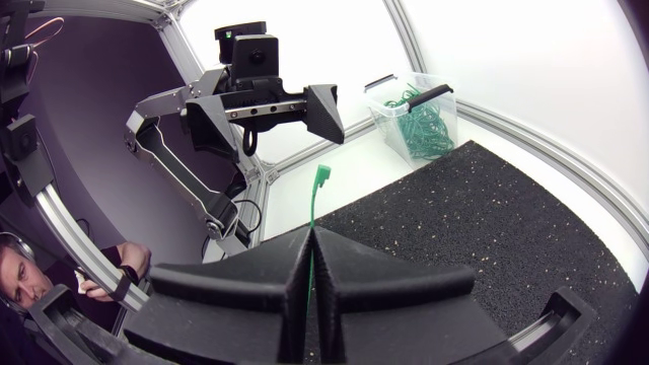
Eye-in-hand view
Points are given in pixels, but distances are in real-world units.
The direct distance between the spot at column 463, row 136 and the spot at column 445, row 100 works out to 0.160 m.
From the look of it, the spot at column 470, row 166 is 0.415 m from the camera.
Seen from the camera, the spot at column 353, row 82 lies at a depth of 0.773 m.
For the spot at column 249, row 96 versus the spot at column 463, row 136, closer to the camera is the spot at column 249, row 96.
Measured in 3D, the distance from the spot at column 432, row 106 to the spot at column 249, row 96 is 0.402 m.
